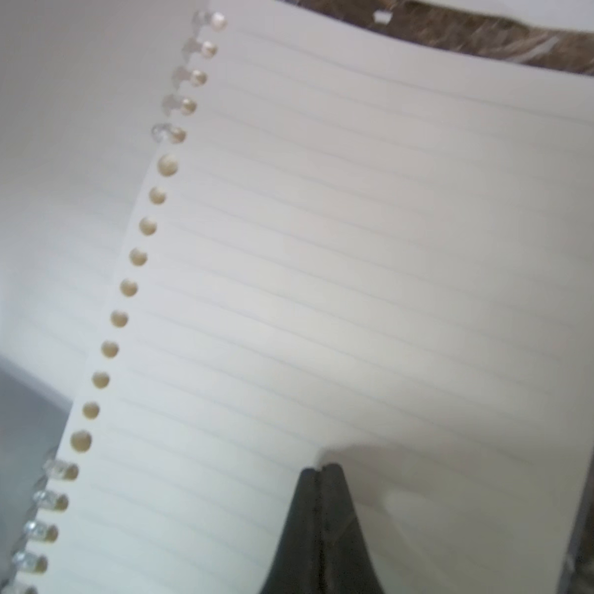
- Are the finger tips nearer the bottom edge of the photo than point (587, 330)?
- Yes.
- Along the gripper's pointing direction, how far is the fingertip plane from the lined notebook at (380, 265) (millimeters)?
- Approx. 33 mm.
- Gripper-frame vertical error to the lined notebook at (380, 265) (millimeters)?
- You'd move 50 mm up.
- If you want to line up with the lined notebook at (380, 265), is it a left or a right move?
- I'd say right.
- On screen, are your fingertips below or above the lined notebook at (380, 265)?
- The fingertips appear below the lined notebook at (380, 265) in the frame.
